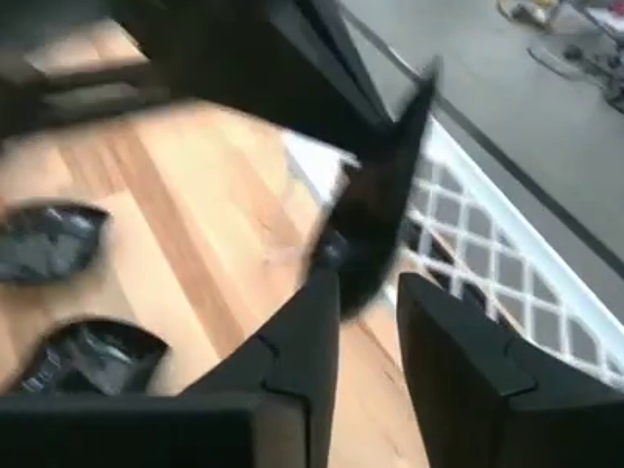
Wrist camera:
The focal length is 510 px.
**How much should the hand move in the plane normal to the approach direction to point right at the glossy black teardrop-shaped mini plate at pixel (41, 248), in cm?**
left: 23.4 centimeters, down: 11.6 centimeters

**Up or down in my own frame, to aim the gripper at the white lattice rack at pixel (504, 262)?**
down

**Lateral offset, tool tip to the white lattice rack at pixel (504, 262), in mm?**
right: 113 millimeters

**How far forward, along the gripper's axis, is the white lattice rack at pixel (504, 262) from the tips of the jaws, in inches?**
~8.5 inches

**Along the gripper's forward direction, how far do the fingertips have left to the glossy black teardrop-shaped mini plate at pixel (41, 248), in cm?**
~27.0 centimeters

